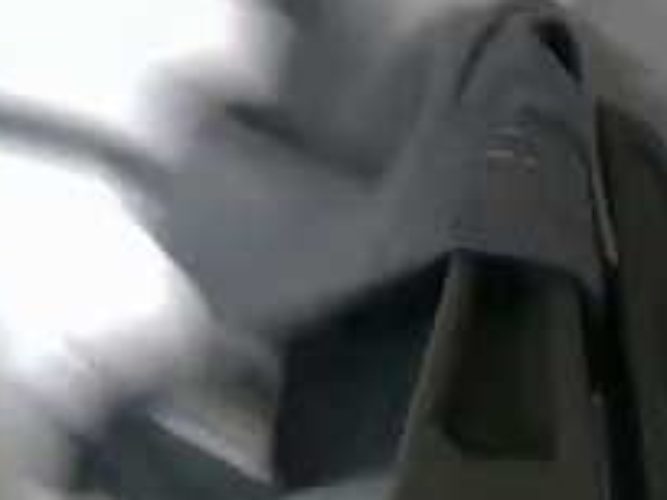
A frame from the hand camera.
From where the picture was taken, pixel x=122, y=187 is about 68.0cm away.
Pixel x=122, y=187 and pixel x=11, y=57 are 10.4cm apart.
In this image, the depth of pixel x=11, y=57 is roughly 67.5cm.
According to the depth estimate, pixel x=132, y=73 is 68.8cm from the camera.
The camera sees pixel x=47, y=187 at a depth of 67.0cm.
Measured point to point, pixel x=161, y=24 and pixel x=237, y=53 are 5.0cm apart.
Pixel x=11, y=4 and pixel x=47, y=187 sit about 11.7cm from each other.
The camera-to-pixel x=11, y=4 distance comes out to 67.9cm.
